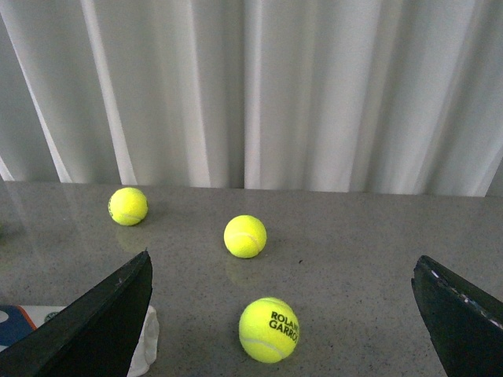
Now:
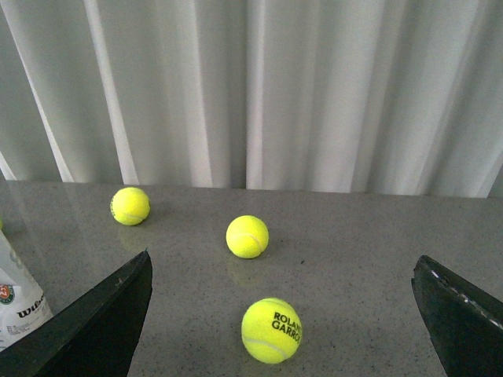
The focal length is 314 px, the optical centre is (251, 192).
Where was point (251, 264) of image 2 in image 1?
[248, 263]
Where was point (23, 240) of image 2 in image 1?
[21, 241]
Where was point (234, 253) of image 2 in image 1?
[232, 253]
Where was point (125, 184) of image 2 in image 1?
[123, 185]
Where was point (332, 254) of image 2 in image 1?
[330, 254]
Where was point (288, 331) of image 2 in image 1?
[286, 331]
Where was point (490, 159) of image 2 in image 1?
[487, 157]
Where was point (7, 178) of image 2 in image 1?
[5, 179]
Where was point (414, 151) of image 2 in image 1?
[412, 151]
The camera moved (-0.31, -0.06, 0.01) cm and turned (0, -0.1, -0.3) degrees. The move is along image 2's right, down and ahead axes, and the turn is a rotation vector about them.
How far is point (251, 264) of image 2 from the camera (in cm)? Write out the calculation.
In image 1: (248, 263)
Lens distortion: small
Corrected for the turn = (248, 263) rotated by (0, 0.1, 0.3) degrees = (248, 263)
Parallax in x = 248 - 251 = -3 px, too small to triangulate
Depth by eye ≈ 49.6 cm
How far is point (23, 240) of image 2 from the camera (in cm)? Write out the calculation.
In image 1: (21, 241)
Lens distortion: small
Corrected for the turn = (21, 241) rotated by (0, 0.1, 0.3) degrees = (22, 240)
Parallax in x = 22 - 23 = -1 px, too small to triangulate
Depth by eye ≈ 54.0 cm
